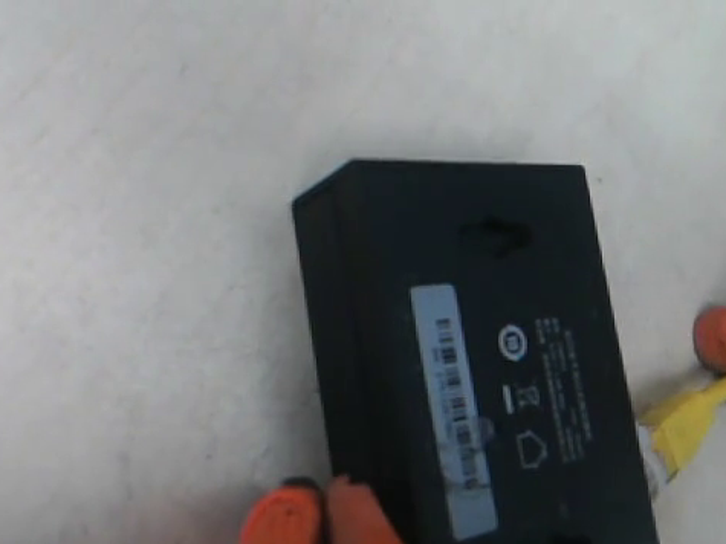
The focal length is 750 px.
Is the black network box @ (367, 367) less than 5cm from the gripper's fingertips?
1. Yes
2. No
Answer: 1
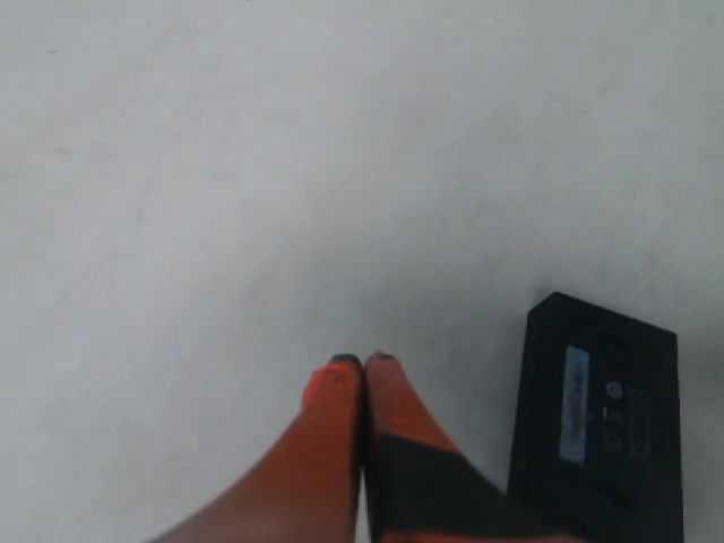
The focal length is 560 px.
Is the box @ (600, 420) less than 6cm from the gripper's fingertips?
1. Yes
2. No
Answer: 2
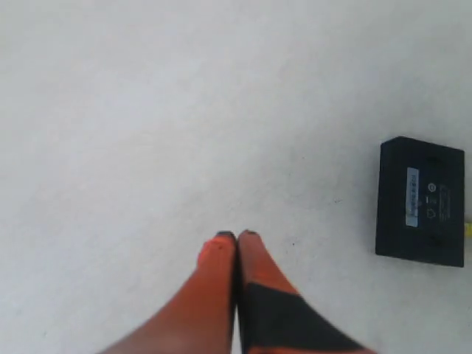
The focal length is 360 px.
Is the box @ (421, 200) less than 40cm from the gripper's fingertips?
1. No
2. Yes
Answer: 2
